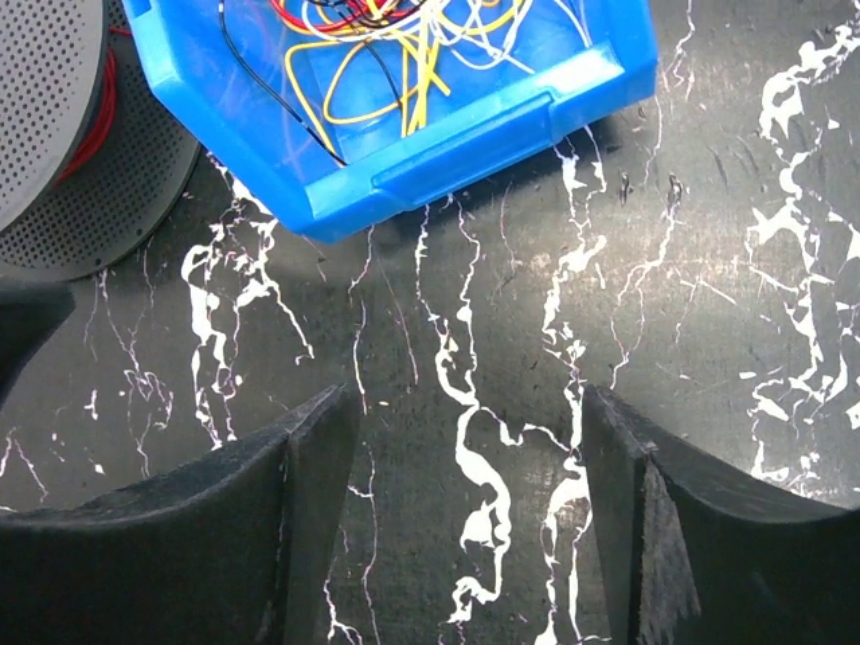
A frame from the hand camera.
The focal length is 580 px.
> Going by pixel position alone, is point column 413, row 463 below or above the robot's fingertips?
below
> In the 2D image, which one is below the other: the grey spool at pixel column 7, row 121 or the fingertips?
the fingertips
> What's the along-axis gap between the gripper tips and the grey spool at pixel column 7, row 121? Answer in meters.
0.148
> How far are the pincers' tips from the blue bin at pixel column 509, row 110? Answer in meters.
0.117
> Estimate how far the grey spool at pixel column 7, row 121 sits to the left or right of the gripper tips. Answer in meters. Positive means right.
-0.201
